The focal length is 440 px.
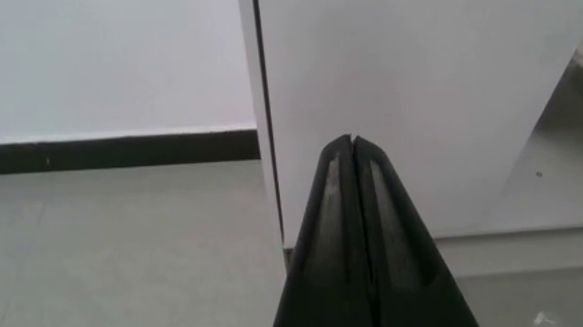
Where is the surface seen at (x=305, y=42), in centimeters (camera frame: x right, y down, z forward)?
(1.0, -9.1, 33.2)

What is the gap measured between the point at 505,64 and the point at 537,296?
1.558 feet

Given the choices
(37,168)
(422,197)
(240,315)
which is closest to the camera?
(422,197)

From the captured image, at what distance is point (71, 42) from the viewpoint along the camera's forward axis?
0.64 metres

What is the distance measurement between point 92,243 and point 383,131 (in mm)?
549

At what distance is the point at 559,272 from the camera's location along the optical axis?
0.69m

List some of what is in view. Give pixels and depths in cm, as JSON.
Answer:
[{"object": "grey floor", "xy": [88, 274], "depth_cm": 70.4}]

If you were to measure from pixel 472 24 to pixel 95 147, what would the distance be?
655 millimetres

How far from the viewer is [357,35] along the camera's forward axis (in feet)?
1.08

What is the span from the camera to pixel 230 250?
2.361ft

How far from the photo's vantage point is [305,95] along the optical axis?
371 mm

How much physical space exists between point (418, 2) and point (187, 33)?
0.41 metres

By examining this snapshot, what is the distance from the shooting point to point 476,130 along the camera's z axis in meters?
0.42

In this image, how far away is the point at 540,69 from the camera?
366 millimetres

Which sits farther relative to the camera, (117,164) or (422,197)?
(117,164)

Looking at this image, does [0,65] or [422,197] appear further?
[0,65]

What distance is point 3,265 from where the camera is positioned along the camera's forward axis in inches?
28.25

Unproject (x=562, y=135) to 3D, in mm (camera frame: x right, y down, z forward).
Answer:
(415, -43, 653)
